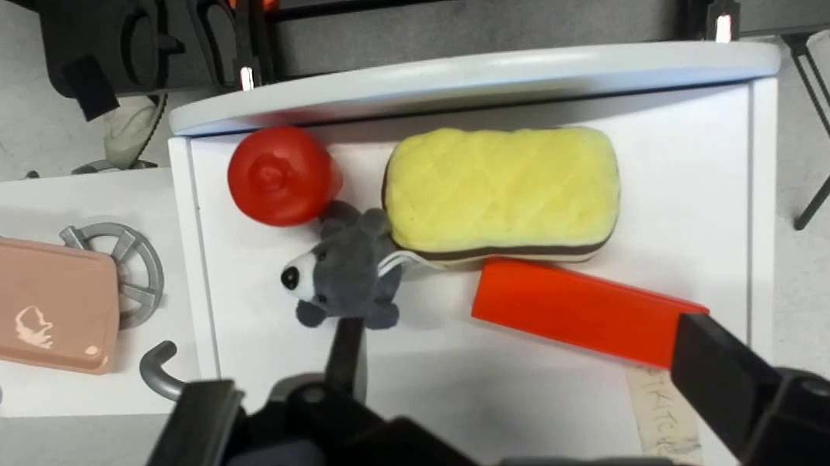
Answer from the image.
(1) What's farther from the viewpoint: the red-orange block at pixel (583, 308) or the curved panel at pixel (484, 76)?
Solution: red-orange block
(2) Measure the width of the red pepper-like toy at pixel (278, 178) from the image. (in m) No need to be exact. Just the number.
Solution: 0.04
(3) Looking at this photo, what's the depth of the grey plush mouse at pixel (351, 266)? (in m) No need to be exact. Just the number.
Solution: 0.21
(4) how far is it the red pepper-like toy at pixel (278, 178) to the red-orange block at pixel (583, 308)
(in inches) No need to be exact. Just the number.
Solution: 5
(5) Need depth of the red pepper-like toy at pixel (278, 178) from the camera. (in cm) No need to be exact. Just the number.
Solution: 21
